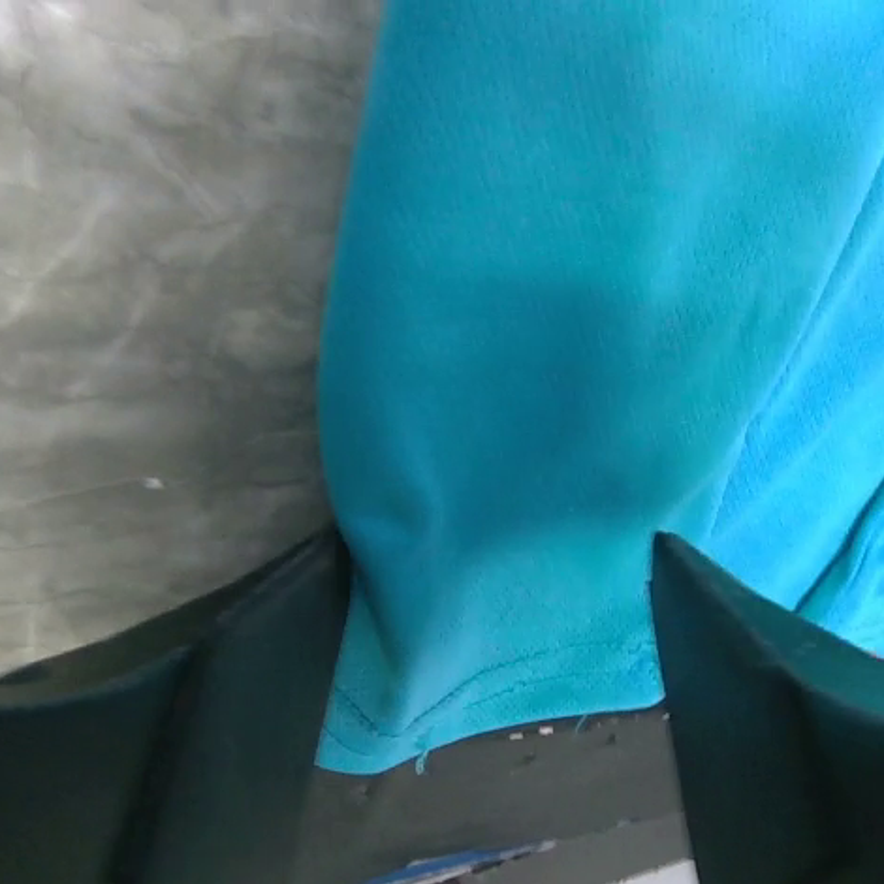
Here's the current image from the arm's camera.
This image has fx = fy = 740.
- Which side of the fingers is the teal cloth @ (758, 281) on, and how far over (cm)? Round it.
- right: 5 centimetres
- What forward distance along the gripper's axis separates the fingertips from the teal cloth @ (758, 281) (cm)? Round it.
- 4 centimetres
